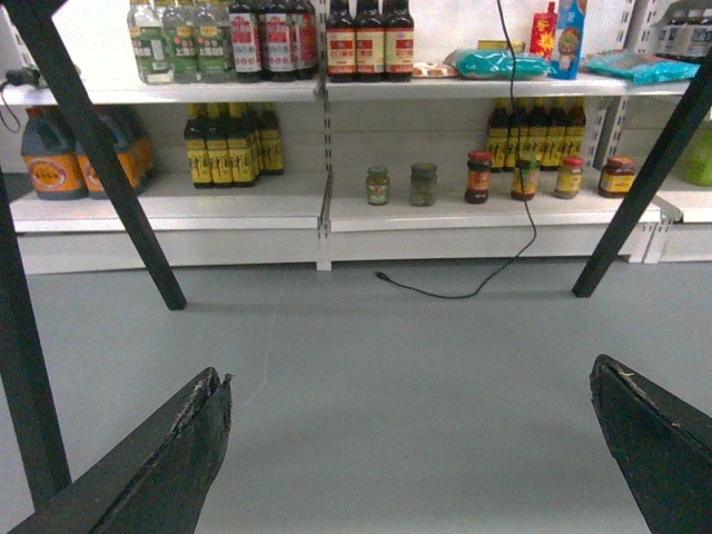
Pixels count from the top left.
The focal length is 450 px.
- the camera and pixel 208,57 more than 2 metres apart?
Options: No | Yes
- No
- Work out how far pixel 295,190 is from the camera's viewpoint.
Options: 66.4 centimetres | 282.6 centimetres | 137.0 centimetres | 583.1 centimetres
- 137.0 centimetres
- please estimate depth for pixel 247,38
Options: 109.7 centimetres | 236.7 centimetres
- 109.7 centimetres
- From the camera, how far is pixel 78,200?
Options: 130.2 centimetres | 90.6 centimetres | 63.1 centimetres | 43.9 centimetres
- 130.2 centimetres
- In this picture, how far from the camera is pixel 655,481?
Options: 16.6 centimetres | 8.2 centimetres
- 8.2 centimetres
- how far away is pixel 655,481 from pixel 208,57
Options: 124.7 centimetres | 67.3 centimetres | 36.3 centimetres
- 124.7 centimetres
